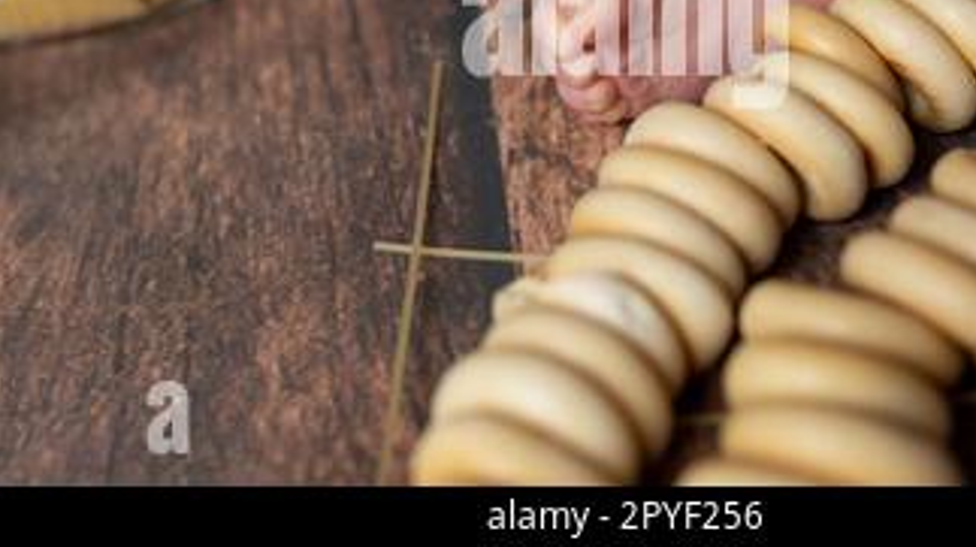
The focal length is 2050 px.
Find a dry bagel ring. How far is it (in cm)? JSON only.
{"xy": [835, 448], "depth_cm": 36.0}
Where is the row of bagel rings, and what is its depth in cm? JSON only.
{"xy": [823, 164], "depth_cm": 42.0}
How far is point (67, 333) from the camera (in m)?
0.442
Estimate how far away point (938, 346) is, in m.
0.383
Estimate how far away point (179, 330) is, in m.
0.437
